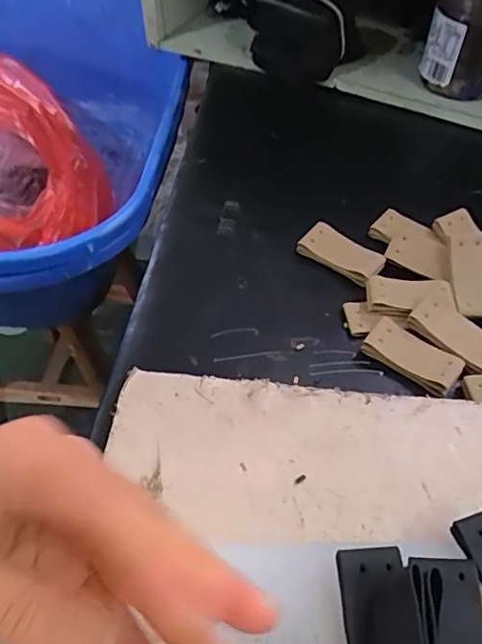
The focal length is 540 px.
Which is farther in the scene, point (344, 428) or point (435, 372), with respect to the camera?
point (435, 372)

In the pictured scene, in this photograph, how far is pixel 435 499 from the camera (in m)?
0.27

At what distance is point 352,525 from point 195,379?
0.396 feet

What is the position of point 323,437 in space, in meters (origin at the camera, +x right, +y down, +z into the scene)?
(0.045, 0.063, 0.289)

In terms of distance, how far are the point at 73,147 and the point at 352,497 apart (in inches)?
19.68

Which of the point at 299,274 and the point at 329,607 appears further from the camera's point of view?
the point at 299,274

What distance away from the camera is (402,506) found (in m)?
0.26

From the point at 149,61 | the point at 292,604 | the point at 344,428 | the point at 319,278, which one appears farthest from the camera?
the point at 149,61

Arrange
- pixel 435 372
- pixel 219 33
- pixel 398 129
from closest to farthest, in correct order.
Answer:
pixel 435 372
pixel 398 129
pixel 219 33

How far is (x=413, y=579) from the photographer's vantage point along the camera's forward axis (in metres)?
0.19

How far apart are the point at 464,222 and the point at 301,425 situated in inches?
9.12

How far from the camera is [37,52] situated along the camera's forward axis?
907mm

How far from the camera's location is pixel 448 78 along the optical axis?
0.60 metres

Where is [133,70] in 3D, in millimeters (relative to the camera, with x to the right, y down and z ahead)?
(-158, -369, 854)

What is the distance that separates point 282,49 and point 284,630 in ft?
1.80

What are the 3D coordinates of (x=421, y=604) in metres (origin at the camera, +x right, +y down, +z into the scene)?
(0.064, 0.100, 0.180)

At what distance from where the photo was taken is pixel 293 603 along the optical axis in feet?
0.69

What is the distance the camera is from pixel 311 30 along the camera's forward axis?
55.7 cm

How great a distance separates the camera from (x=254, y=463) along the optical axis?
0.28 m

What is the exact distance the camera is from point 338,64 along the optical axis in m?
0.60

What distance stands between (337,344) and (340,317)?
23 millimetres

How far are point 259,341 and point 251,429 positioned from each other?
91mm

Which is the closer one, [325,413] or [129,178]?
[325,413]
